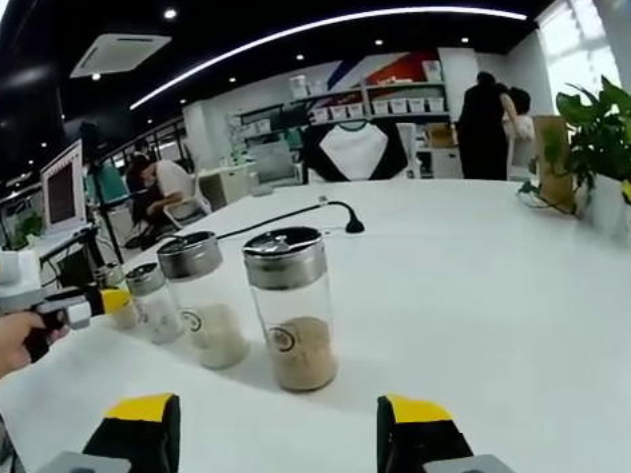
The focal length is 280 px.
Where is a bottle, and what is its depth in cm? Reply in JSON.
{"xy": [285, 259], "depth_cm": 16.2}
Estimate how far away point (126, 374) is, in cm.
26.4
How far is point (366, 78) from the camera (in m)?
3.997
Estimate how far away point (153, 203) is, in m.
2.150
